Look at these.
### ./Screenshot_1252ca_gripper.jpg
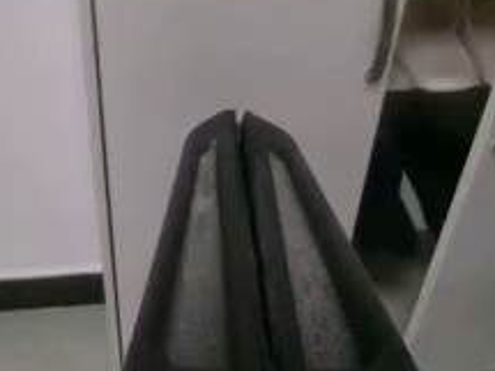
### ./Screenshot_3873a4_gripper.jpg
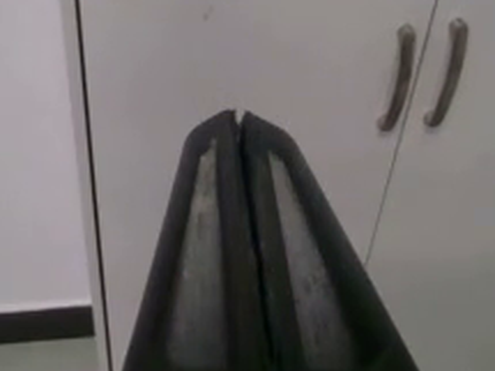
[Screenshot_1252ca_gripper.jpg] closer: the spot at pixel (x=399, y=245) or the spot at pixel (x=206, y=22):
spot at pixel (x=206, y=22)
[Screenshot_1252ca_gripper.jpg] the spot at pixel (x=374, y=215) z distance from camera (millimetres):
893
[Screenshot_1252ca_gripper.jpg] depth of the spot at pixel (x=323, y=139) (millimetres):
686
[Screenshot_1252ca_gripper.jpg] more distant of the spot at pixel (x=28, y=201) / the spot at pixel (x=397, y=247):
spot at pixel (x=28, y=201)
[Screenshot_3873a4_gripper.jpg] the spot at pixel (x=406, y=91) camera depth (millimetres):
574
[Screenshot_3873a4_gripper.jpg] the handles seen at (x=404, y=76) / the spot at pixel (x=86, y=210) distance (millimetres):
261
